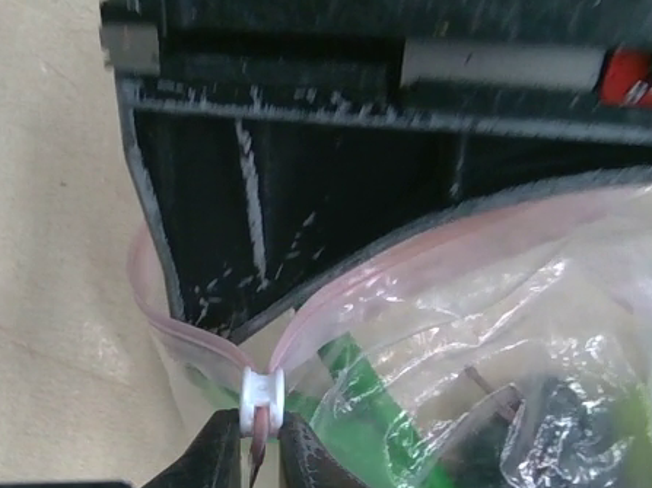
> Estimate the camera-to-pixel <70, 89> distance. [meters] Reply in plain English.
It's about 0.22 metres away.
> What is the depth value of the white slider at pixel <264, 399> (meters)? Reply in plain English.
About 0.13 metres from the camera.
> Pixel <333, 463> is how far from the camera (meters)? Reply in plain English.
Maybe 0.10 metres.
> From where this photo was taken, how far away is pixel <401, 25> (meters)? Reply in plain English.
The camera is 0.09 metres from pixel <401, 25>.
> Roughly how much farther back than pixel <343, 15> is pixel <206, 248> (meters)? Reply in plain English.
Around 0.05 metres deeper.
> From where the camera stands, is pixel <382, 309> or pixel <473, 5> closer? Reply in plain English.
It looks like pixel <473, 5> is nearer.
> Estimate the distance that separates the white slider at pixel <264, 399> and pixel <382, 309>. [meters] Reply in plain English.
It comes to 0.11 metres.
